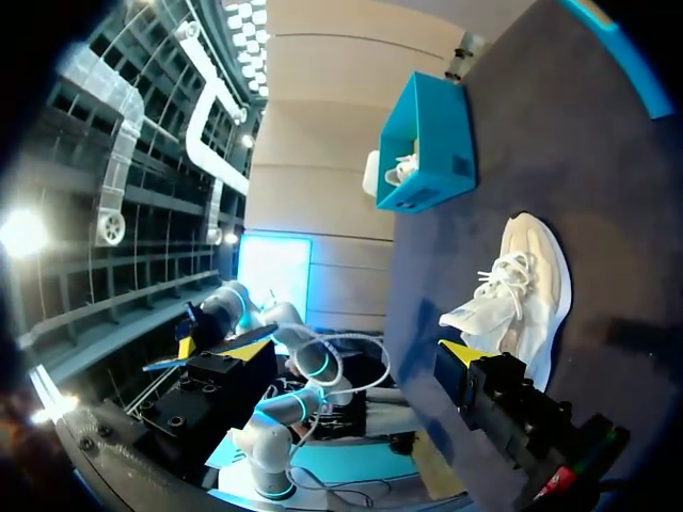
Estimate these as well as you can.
- How far away from the viewer does the box near (427, 144) sit (centimetres)? Number only.
= 39.1
- is the camera less than 400 cm away from pixel (291, 208)
= Yep
- Find the distance between pixel (370, 273) and the camera. (in centimetres) Number only.
= 220.6
- Pixel (433, 249) nearer to the lens than the shoe near (523, 289)?
= Nope
- How far from the camera would you say pixel (407, 131) is (centimetres)? Number only.
= 69.0
- Looking at this photo, what's the depth of pixel (401, 218) (centimetres)? Number only.
= 89.8
- What's the distance from my viewpoint to pixel (254, 162) (centimetres)? Number only.
= 189.7
- Pixel (291, 208) and the box near (427, 144): distance (centimetres)? Number only.
= 179.8
